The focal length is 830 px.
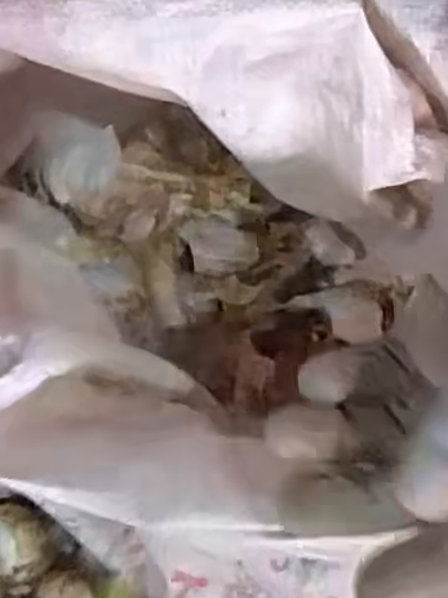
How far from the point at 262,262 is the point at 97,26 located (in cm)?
19.5

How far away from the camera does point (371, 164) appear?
0.368m

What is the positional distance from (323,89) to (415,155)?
0.049m

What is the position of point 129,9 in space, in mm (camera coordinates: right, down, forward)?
(-40, -124, 341)

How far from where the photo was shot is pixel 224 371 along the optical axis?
0.507m

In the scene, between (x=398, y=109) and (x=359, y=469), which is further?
(x=398, y=109)

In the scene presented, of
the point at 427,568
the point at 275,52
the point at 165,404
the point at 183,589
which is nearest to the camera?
the point at 427,568

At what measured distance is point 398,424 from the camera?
273 millimetres

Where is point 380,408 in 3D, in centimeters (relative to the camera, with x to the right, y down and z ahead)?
(4.9, 3.4, 27.4)

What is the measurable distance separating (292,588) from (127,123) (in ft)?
0.882

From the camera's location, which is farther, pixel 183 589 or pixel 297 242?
pixel 297 242

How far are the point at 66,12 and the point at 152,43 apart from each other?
4.1 cm

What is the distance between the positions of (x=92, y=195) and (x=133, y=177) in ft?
0.104

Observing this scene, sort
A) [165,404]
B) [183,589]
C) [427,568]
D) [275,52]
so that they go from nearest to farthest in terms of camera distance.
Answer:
[427,568], [275,52], [165,404], [183,589]

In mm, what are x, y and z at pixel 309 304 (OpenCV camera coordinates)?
(54, 2, 541)

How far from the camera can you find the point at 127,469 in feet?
1.087

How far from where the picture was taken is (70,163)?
1.471 feet

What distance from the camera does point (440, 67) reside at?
0.344 m

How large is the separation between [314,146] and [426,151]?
53 mm

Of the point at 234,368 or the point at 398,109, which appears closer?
the point at 398,109

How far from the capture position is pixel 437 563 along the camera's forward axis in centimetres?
24.9

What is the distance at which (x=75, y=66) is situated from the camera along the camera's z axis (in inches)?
14.50

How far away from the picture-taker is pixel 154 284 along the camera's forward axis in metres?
0.486
